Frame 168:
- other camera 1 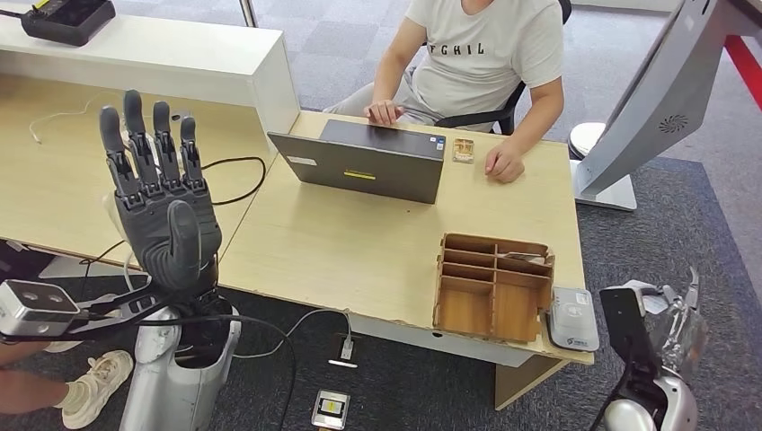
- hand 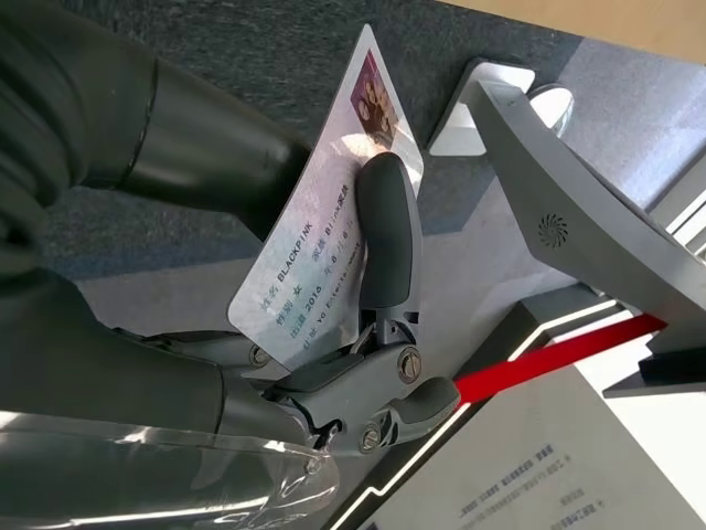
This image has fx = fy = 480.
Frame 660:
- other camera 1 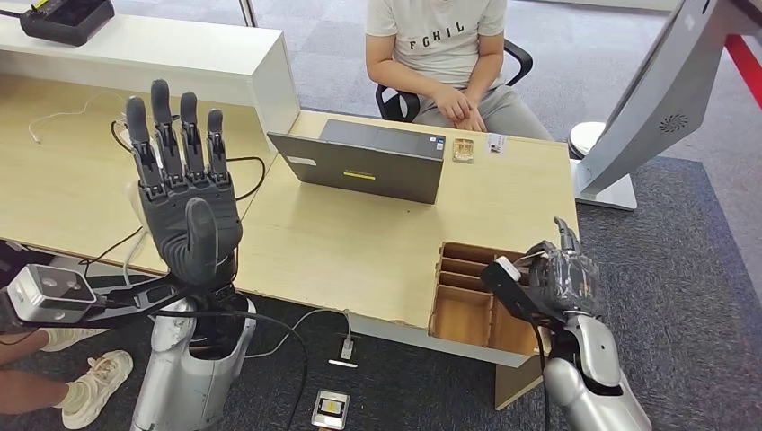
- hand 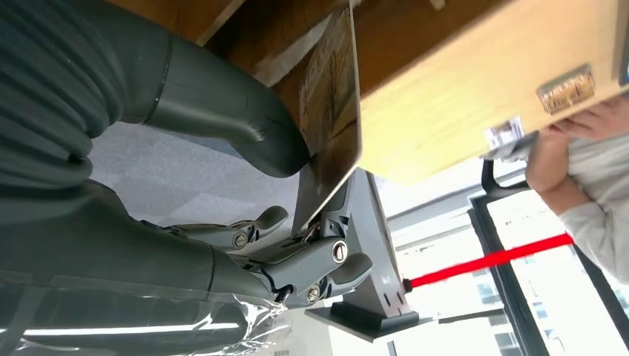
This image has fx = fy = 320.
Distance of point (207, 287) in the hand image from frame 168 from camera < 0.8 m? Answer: No
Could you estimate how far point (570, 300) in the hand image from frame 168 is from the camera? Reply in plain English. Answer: Roughly 3.43 m from the viewpoint.
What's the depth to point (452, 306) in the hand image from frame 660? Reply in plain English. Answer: It's about 3.48 m away.
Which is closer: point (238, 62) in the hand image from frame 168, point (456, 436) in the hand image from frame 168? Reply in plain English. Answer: Point (238, 62) in the hand image from frame 168 sits closer.
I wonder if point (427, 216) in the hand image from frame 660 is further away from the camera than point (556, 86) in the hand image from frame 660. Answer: Yes
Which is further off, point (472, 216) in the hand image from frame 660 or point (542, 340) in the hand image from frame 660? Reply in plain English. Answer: I think point (472, 216) in the hand image from frame 660.
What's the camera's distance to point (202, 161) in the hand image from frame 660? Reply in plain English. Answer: Estimated at 1.84 m.
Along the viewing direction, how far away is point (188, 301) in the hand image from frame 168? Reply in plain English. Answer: 1.54 m or so.
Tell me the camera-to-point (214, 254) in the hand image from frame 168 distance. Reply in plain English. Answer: That's 1.44 m.
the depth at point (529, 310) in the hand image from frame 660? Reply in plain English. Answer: Around 2.93 m.
